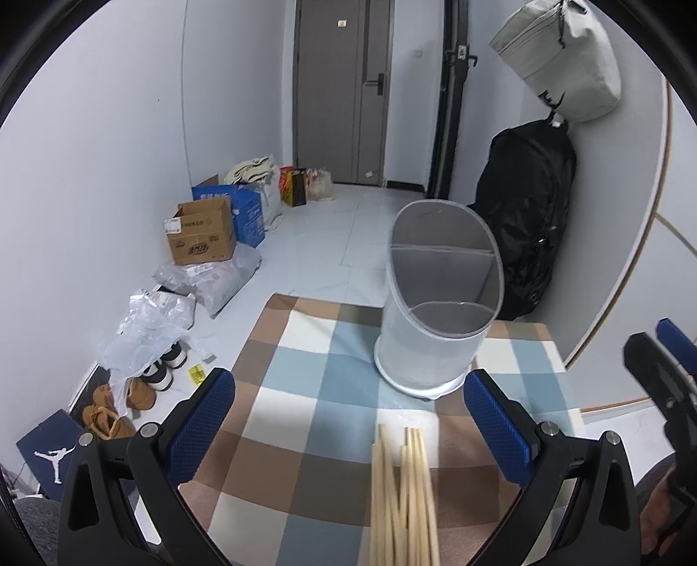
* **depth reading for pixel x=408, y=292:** 25 cm
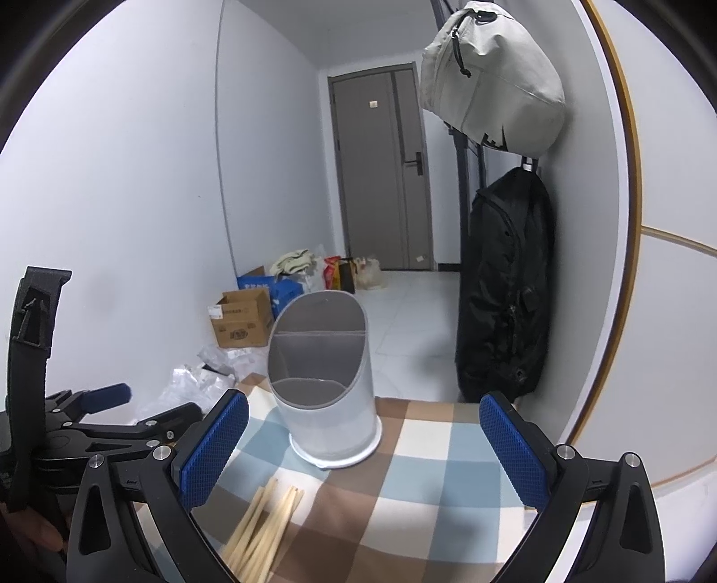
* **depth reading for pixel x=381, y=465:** 28 cm
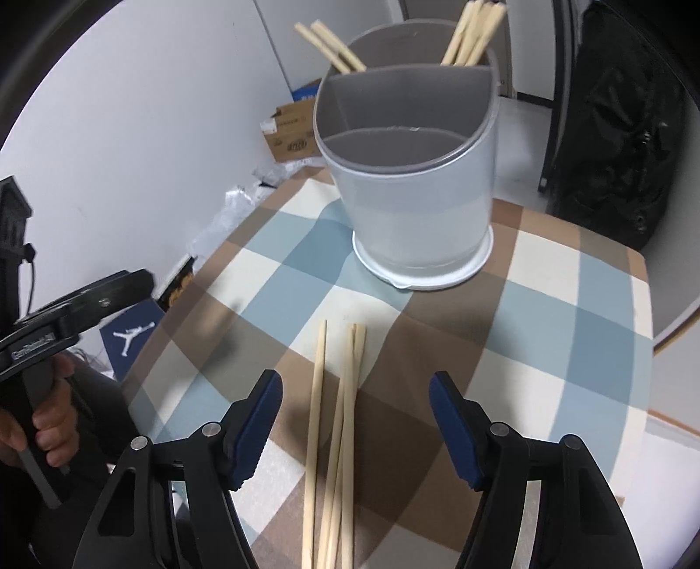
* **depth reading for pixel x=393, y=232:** 15 cm
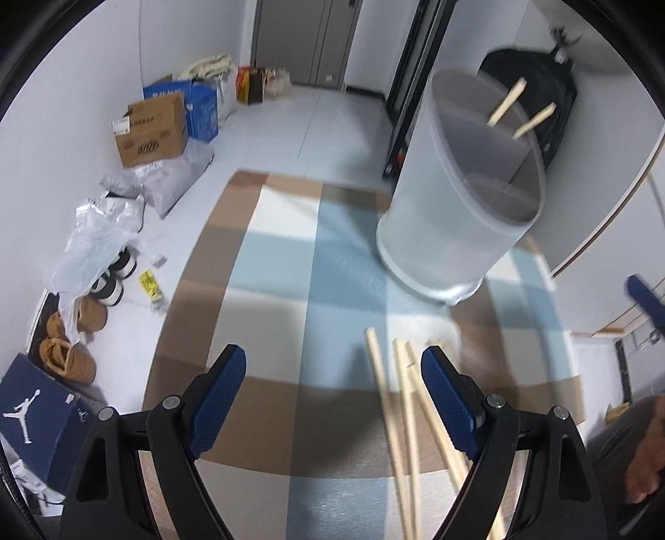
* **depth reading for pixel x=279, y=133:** 115 cm
